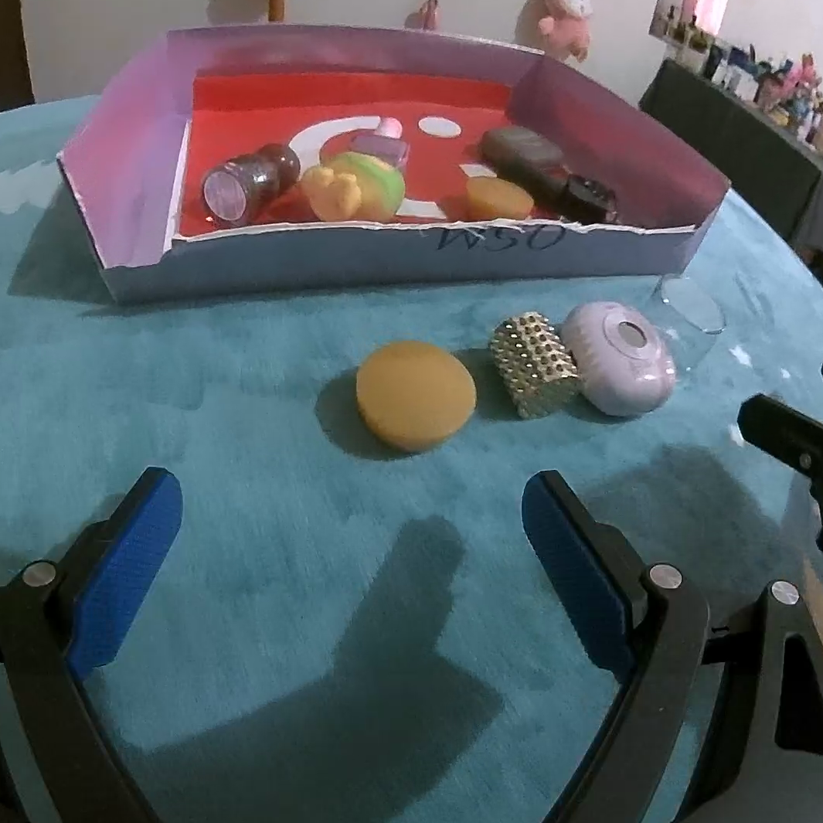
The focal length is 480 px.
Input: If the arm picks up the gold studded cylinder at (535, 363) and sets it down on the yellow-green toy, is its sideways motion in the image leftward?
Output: yes
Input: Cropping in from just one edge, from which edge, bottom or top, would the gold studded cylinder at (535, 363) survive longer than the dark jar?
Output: top
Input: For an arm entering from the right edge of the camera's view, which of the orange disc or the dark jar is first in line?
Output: the orange disc
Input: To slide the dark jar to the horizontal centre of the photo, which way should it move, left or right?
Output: right
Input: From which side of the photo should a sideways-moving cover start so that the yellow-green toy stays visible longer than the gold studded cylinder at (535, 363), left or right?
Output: right
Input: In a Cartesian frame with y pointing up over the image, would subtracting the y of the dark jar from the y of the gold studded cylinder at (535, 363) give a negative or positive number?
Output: negative
